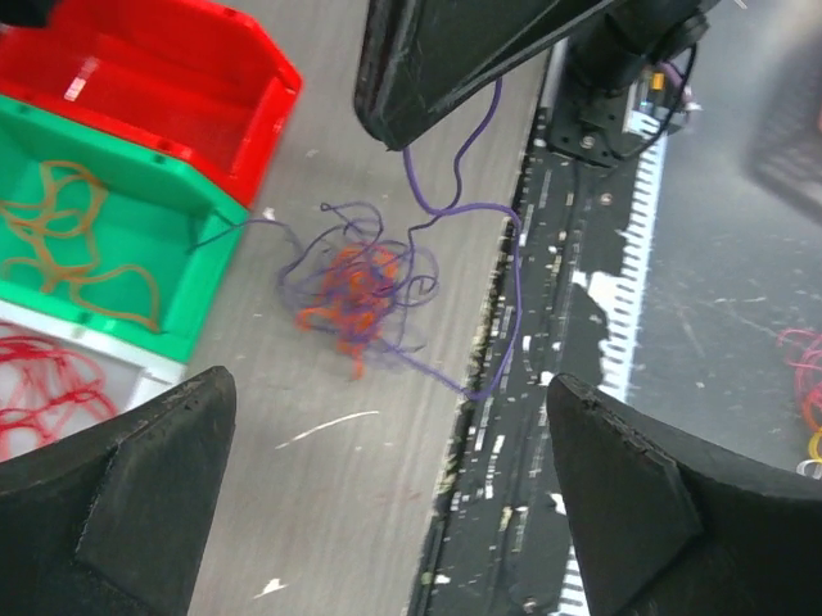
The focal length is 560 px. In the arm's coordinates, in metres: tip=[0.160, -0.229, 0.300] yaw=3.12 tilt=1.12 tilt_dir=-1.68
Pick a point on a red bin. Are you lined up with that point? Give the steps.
Red bin: pixel (161, 77)
Where the gripper would land if lowered vertically: (329, 421)
Error right in the picture: about -0.145 m
Error up in the picture: about 0.274 m
Picture right, in the arm's axes = (cos(yaw), sin(yaw)) = (cos(3.12), sin(3.12)) = (-1.000, 0.022)
Picture up, in the arm's axes = (-sin(yaw), cos(yaw)) = (-0.022, -1.000)
Move = error right * picture right + error up * picture up = -0.145 * (-1.000, 0.022) + 0.274 * (-0.022, -1.000) = (0.139, -0.277) m
Target = tip + move = (0.160, -0.229) + (0.139, -0.277) = (0.299, -0.506) m
Length of the move = sqrt(0.139^2 + (-0.277)^2) = 0.310 m
Lined up (within 0.02 m)? 0.310 >= 0.02, so no
